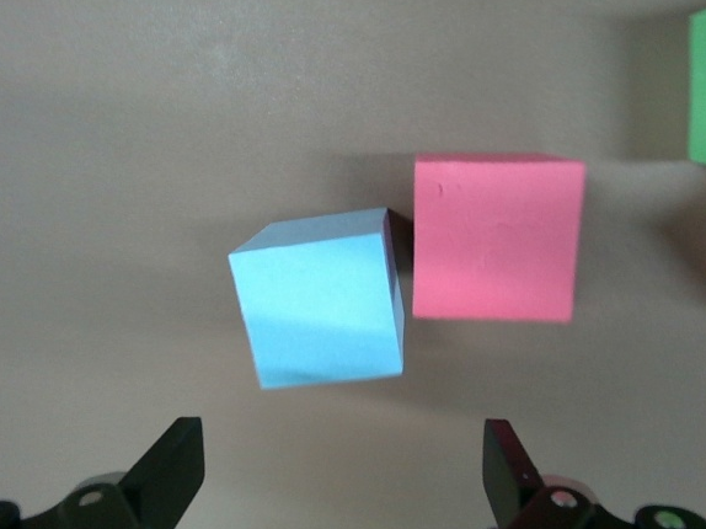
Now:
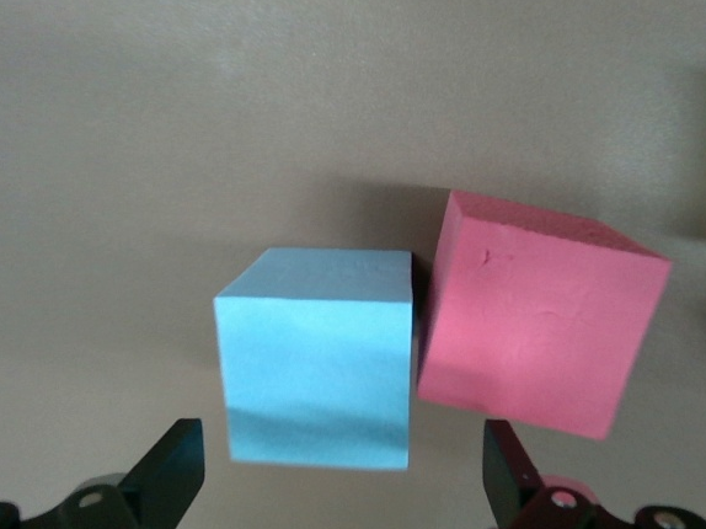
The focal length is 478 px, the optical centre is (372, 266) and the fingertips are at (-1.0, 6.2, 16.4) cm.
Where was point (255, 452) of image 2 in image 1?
[278, 379]
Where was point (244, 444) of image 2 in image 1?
[269, 374]
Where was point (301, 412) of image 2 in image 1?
[308, 337]
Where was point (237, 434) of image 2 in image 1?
[263, 366]
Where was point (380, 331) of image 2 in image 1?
[361, 260]
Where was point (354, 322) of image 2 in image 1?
[343, 256]
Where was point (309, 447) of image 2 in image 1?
[317, 366]
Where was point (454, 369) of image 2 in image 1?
[436, 285]
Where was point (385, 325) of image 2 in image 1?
[364, 254]
